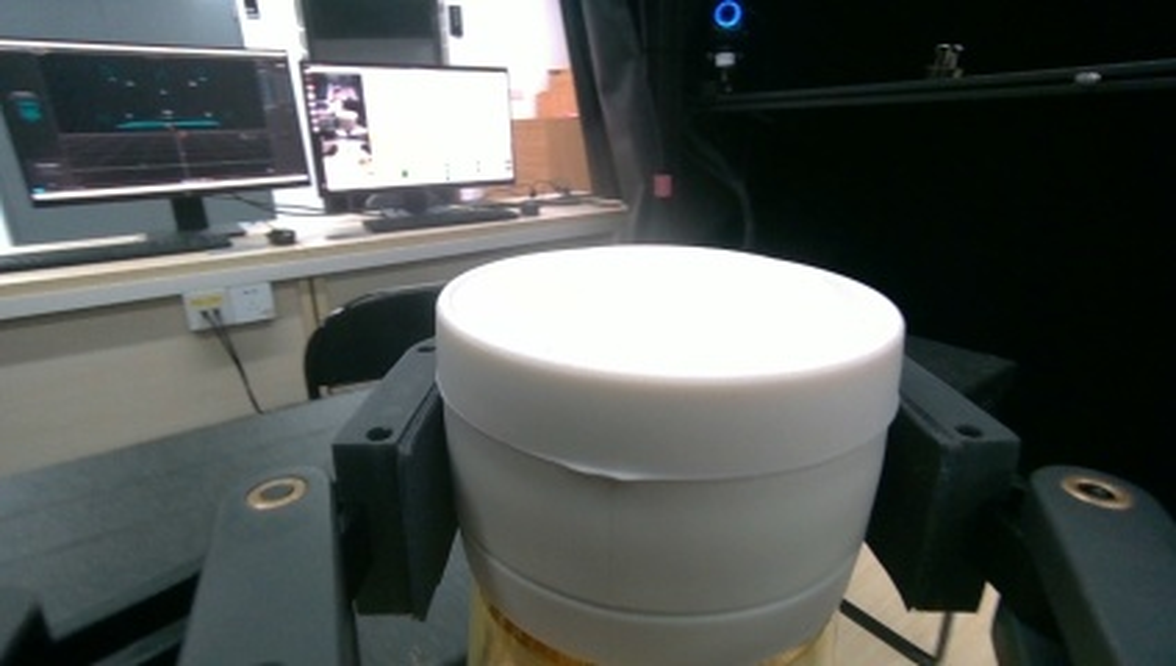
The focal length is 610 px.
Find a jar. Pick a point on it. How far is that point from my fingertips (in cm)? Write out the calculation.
Where the fingertips would meet: pixel (639, 374), depth ~ 11.4 cm
Jar: pixel (667, 445), depth ~ 5.7 cm
Ahead = object depth - fingertip depth = 5.7 - 11.4 = -5.7 cm
Right of the fingertips ~ -0.2 cm
Down from the fingertips ~ 0.3 cm
Distance = sqrt(ahead**2 + right**2 + down**2) = sqrt((-5.7)**2 + (-0.2)**2 + 0.3**2) = 5.7 cm
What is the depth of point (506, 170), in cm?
194.6
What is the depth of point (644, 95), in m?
1.500
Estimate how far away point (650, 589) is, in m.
0.062
